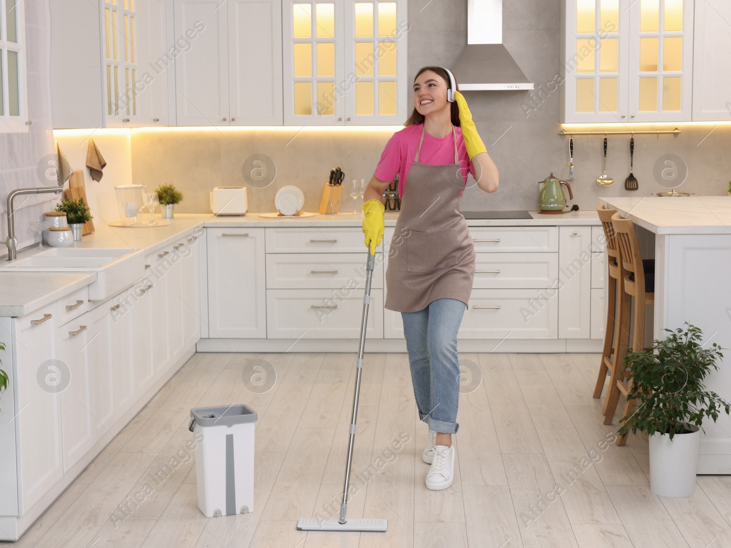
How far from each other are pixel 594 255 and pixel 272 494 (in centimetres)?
265

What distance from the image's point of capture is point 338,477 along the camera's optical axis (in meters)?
3.14

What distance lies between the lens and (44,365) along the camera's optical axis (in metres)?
2.72

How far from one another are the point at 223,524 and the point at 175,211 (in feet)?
10.0

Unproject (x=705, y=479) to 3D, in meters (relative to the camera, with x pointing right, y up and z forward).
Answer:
(1.25, -0.76, 3.06)

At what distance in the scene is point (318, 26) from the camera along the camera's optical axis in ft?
16.2

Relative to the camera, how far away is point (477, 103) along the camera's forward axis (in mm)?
5276

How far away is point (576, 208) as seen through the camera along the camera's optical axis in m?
5.26

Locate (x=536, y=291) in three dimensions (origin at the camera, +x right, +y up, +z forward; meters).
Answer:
(1.00, -0.11, 4.86)

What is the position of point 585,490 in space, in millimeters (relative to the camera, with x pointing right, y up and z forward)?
(794, -779, 2992)

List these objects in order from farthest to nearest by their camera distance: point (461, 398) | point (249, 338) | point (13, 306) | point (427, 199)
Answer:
point (249, 338), point (461, 398), point (427, 199), point (13, 306)

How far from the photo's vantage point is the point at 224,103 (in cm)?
503

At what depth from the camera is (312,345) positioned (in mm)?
5014

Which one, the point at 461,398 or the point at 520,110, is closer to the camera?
the point at 461,398

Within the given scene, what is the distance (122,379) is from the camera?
3.50 meters

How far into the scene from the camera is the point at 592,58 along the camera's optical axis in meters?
4.92

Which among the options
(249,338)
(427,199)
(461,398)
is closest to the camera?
(427,199)

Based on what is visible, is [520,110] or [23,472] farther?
[520,110]

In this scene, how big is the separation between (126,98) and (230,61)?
81cm

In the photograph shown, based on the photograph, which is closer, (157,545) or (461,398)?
(157,545)

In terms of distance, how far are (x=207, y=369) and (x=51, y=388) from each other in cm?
194

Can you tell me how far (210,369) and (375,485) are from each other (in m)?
1.89

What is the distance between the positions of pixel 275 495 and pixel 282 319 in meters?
2.05
